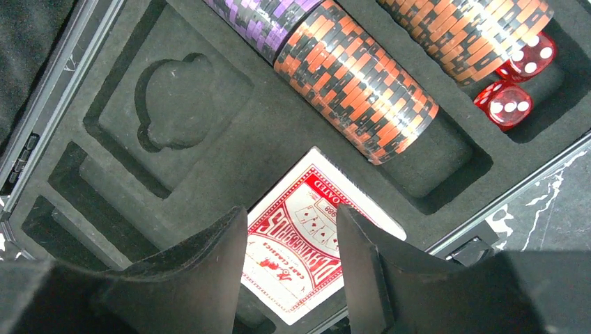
- How far forward is the red die seen at (530, 59), measured from the fingertips along where the gripper points (inches)?
- around 1.4 in
- In the left-right direction, how far is the red die seen at (530, 59) from the fingers (inches)?
- 4.1 in right
